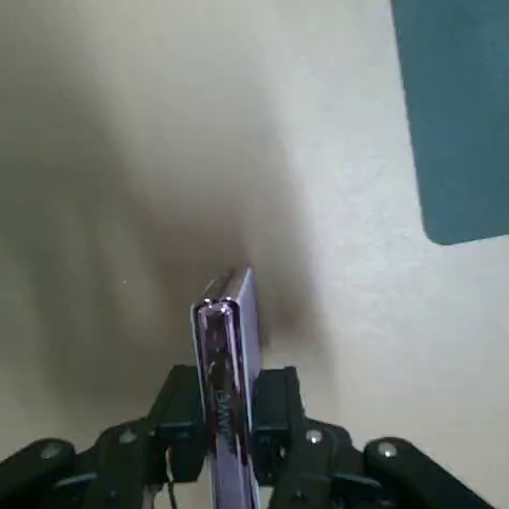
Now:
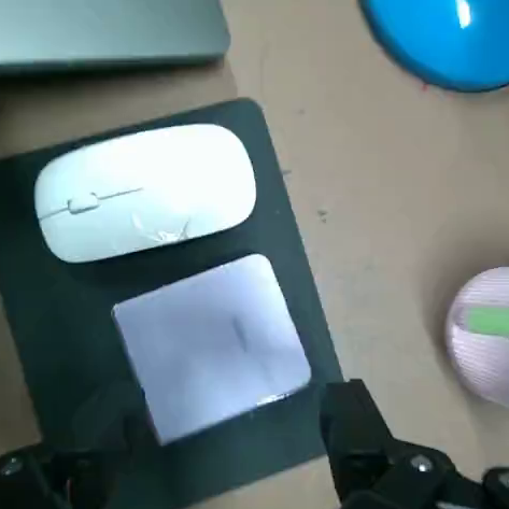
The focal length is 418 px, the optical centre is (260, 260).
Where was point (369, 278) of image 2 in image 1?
out of view
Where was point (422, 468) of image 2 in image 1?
on the gripper
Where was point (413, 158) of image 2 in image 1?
out of view
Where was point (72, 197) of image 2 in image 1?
out of view
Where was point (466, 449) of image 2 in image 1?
out of view
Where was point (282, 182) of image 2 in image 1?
out of view
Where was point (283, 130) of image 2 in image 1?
out of view
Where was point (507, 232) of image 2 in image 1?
out of view
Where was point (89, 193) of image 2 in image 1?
out of view
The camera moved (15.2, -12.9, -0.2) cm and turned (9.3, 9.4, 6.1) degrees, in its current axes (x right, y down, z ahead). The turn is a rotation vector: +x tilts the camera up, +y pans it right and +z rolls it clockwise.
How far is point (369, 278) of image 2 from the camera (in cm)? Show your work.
Same point in image 1: out of view, so can't triangulate
Depth ~ 24.4 cm
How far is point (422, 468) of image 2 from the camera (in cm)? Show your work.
Same point in image 1: it moves with the camera, so can't triangulate
Depth ~ 9.0 cm
